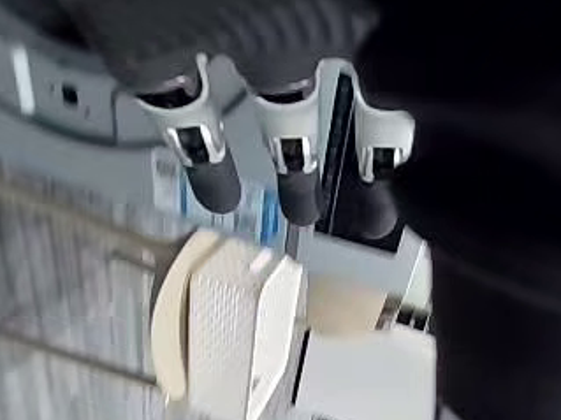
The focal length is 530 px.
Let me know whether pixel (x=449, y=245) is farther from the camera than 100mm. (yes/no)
no
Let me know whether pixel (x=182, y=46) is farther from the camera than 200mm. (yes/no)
no
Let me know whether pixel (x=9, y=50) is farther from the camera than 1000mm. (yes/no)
no
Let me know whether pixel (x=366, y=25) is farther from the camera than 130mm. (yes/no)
no
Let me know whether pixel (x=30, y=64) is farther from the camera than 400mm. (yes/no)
yes
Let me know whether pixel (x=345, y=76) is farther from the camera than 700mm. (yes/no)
no
